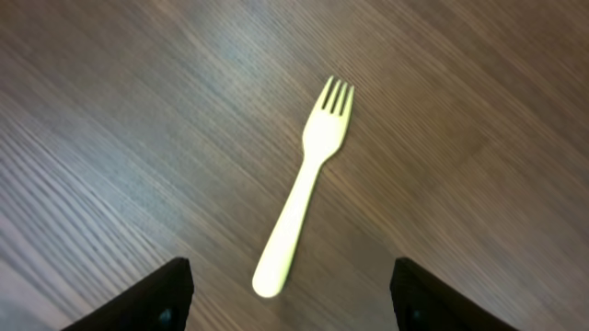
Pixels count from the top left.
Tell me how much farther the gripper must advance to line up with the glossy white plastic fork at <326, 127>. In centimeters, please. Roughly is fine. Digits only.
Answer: 12
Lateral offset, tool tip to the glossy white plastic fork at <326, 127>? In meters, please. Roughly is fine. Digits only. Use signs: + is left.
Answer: -0.02
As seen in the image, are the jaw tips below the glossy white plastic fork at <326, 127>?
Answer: yes
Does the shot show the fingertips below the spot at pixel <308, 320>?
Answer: no
